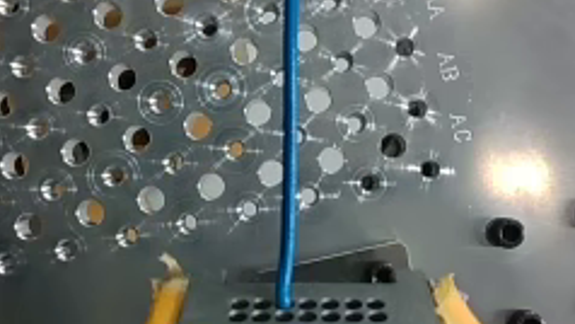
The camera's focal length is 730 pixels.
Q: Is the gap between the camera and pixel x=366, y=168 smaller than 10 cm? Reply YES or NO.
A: NO
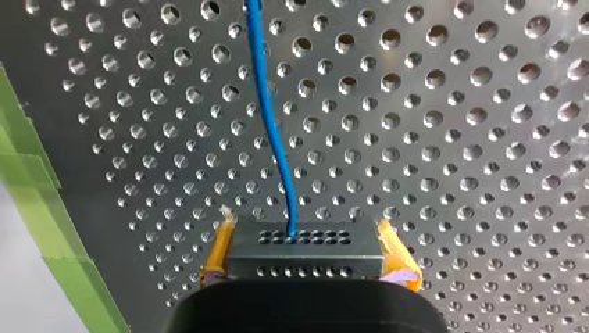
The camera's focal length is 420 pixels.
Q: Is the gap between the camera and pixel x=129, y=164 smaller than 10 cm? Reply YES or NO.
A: NO
